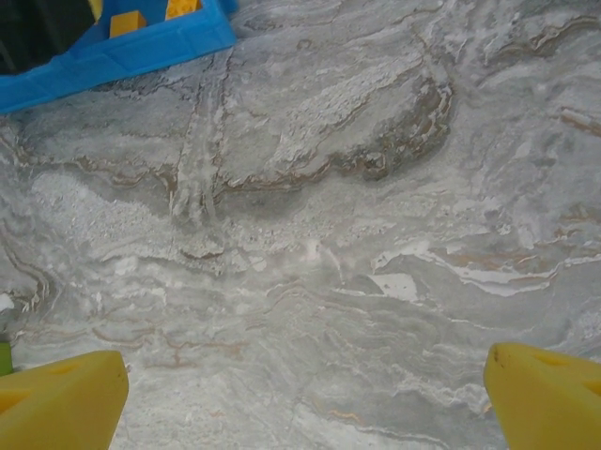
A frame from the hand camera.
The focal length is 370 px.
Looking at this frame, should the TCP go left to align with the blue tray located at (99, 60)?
yes
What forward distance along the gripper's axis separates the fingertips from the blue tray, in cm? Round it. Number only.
29
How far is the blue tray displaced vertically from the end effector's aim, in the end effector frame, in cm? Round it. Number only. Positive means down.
-7
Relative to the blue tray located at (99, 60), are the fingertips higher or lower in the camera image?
lower
